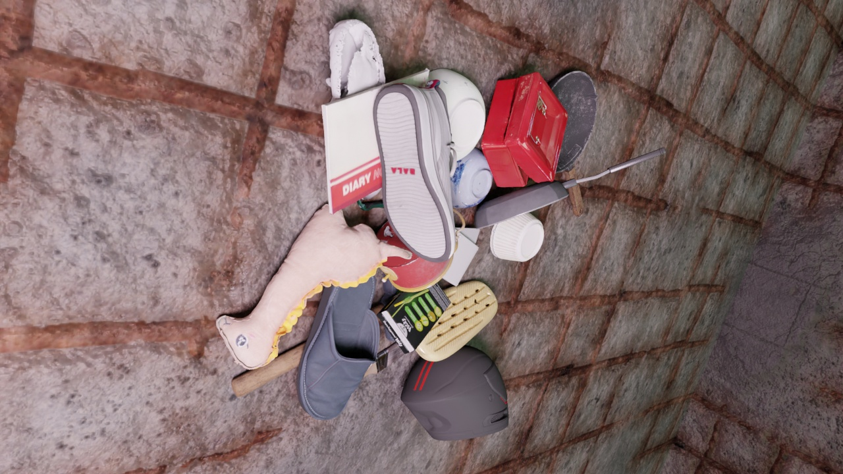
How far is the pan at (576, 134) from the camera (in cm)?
125.3
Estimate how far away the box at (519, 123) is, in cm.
103.3
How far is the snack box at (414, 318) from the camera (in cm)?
102.0
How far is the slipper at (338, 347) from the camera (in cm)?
93.0
